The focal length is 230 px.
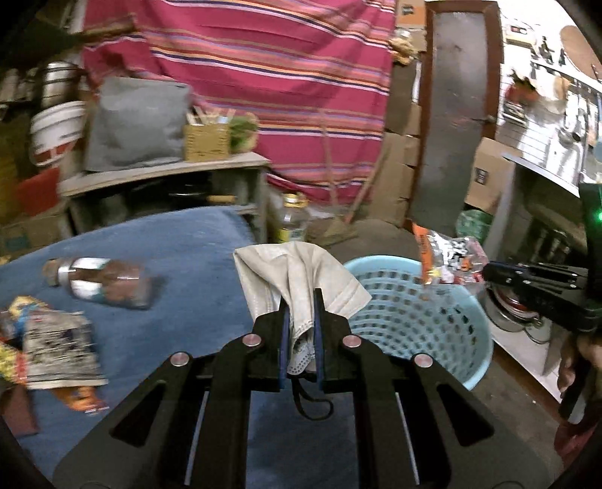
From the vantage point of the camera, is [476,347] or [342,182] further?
[342,182]

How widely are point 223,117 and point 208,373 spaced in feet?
2.745

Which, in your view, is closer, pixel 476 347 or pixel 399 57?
pixel 476 347

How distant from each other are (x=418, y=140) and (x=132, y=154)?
1635 millimetres

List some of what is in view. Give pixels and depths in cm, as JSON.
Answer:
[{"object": "crumpled face mask", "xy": [298, 278], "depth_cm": 13.0}]

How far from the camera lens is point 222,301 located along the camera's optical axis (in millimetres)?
248

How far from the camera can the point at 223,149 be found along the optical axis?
71.5cm

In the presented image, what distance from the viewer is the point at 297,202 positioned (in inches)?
43.66

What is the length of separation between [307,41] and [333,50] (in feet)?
0.592

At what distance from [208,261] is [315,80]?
1210 millimetres

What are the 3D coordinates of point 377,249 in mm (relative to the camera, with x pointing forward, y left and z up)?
(1373, -468, -60)

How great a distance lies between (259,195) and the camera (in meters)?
0.836

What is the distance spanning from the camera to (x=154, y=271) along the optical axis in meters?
0.277

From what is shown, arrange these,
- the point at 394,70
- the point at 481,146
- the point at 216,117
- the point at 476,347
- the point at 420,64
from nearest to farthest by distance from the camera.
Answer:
1. the point at 476,347
2. the point at 216,117
3. the point at 481,146
4. the point at 420,64
5. the point at 394,70

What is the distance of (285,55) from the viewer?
0.919 m

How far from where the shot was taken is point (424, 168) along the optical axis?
139.4 cm

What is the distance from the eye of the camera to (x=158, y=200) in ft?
2.519

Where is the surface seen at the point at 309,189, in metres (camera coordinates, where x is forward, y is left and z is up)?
(1.385, -0.053, 0.302)
